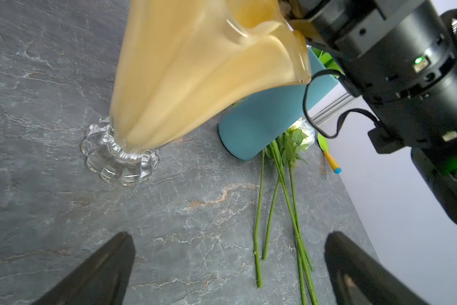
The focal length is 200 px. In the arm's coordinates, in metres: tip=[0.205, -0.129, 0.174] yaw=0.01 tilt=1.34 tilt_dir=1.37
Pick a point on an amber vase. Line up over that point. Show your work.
Amber vase: pixel (200, 60)
Going straight down, the gripper lands at: (108, 292)
Gap right in the picture ≈ -0.041 m, after correcting for the viewing angle (in raw pixels, the point is right of the landing spot)
Gap up in the picture ≈ 0.073 m
Picture right, in the arm's axes = (cos(yaw), sin(yaw)) = (cos(0.01), sin(0.01)) = (1.000, 0.010)
Picture up, in the arm's axes = (-sin(yaw), cos(yaw)) = (-0.010, 1.000)
Move = gap right × picture right + gap up × picture up = -0.041 × (1.000, 0.010) + 0.073 × (-0.010, 1.000) = (-0.042, 0.073) m
New position = tip + move = (0.205, -0.129) + (-0.042, 0.073) = (0.163, -0.056) m
Length of the move = √((-0.042)² + 0.073²) = 0.084 m
Lined up already (within 0.02 m)? 0.084 ≥ 0.02, so no
